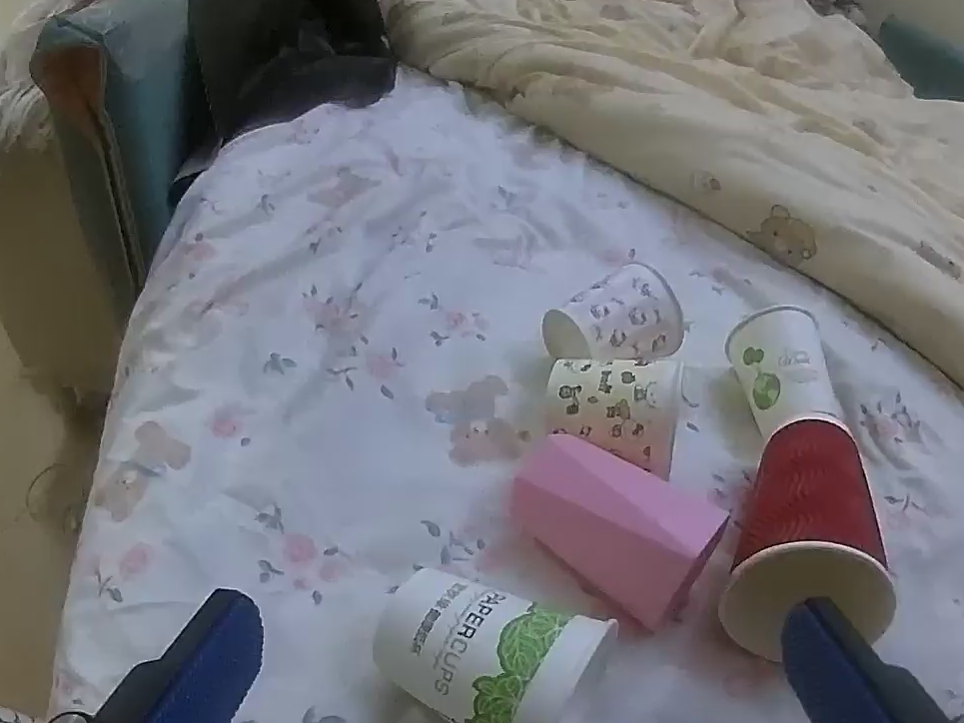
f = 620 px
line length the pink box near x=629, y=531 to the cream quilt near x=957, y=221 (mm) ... 583
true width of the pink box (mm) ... 56
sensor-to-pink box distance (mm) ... 265
